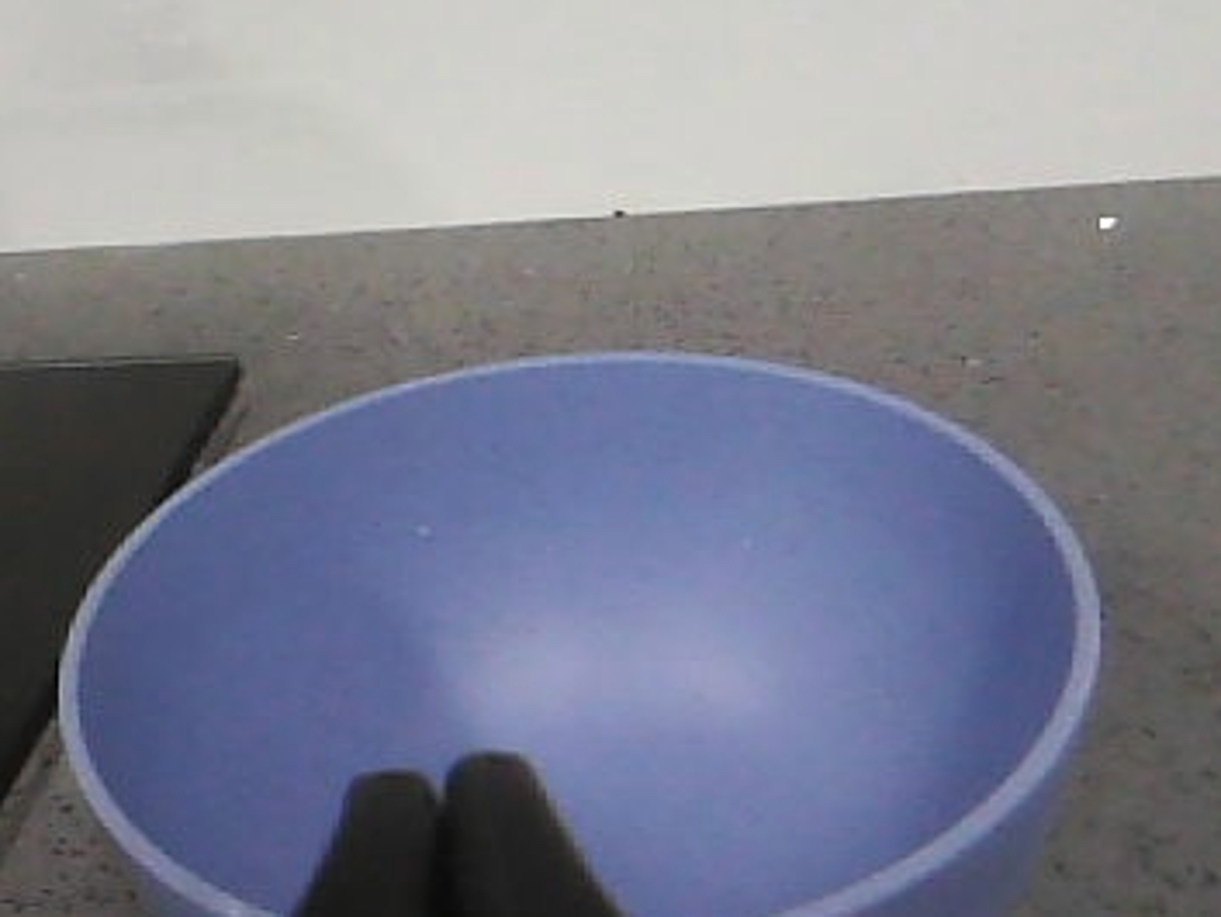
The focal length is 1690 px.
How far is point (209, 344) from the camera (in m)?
0.514
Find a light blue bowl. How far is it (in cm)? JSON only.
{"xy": [776, 624], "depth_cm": 30.7}
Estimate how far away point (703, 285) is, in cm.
50.3
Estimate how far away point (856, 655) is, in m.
0.296
